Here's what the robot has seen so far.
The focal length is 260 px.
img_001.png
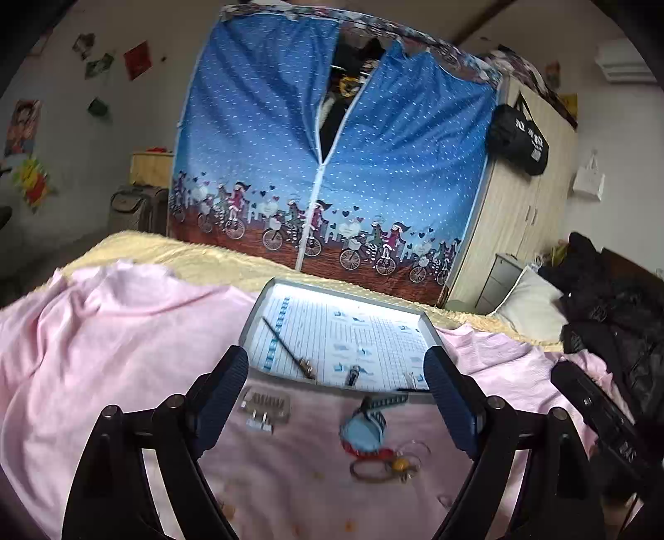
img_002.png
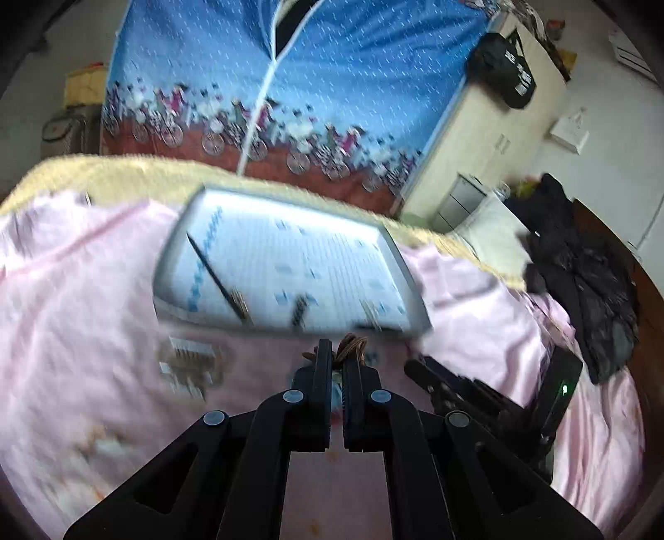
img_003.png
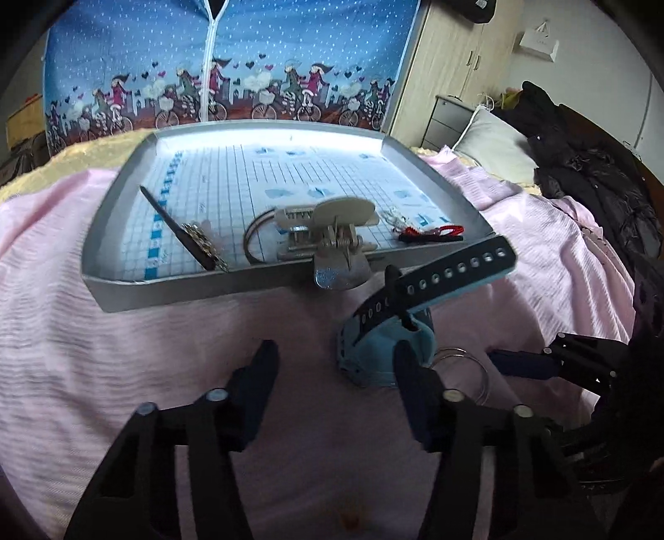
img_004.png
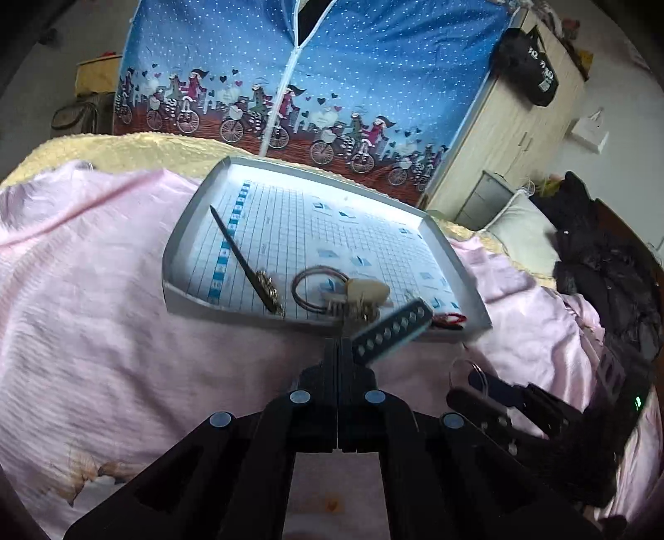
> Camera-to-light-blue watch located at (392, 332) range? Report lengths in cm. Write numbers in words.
Thirteen centimetres
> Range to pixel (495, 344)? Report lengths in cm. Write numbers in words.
Twenty-nine centimetres
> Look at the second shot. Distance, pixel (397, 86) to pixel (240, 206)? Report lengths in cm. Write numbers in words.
Eighty-five centimetres
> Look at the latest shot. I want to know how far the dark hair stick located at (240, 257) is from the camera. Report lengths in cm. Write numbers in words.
Twenty-one centimetres
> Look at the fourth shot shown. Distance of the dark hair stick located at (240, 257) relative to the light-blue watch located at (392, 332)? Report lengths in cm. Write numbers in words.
Fifteen centimetres
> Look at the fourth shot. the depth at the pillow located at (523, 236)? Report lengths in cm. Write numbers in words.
Seventy-one centimetres
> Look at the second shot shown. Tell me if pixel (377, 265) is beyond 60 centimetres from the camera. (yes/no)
No
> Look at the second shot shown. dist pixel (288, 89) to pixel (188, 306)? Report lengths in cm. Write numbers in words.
Eighty-seven centimetres
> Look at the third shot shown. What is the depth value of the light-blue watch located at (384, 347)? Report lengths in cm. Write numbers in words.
Twelve centimetres
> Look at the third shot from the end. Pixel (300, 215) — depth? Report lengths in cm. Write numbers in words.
Forty-three centimetres
